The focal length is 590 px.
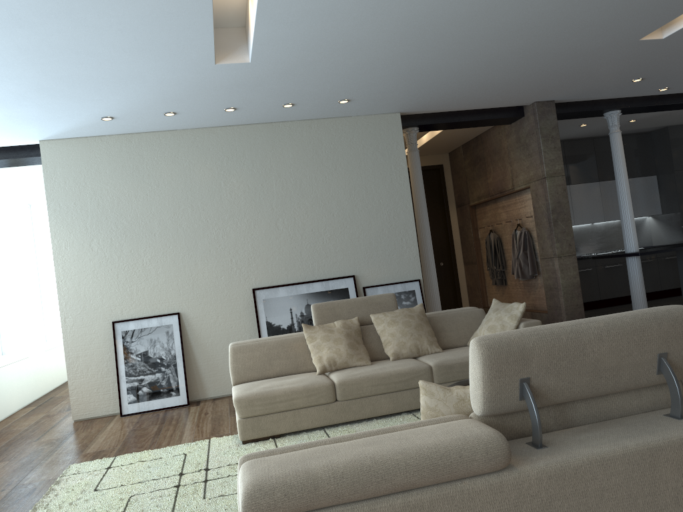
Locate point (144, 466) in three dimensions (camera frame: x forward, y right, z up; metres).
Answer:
(4.16, -1.39, -1.48)

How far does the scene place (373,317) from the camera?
5.23 meters

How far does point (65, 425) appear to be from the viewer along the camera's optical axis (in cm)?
610

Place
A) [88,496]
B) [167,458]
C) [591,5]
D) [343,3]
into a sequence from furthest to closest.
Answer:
[591,5] > [167,458] > [343,3] > [88,496]

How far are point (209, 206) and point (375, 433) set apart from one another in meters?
5.10

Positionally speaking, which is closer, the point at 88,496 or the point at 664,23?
the point at 88,496

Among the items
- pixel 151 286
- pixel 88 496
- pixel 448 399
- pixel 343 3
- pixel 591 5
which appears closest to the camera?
pixel 448 399

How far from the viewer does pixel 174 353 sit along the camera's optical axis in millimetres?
6353

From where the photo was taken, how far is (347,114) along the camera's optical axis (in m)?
6.86

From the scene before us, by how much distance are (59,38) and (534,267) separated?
6.23 m

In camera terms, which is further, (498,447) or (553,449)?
(553,449)

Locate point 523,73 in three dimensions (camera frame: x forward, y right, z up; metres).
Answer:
(6.14, 1.89, 1.90)

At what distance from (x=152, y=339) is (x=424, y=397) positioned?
4.91 metres

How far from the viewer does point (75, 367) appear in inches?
245

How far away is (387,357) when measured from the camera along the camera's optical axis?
516cm

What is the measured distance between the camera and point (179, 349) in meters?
6.37

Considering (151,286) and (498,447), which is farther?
(151,286)

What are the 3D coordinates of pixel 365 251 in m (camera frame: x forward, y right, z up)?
(6.91, 0.28, 0.05)

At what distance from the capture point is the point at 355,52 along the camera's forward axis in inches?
194

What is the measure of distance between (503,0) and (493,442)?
11.9 ft

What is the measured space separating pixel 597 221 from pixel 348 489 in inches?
399

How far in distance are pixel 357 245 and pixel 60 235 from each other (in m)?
3.22

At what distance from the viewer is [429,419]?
192 cm
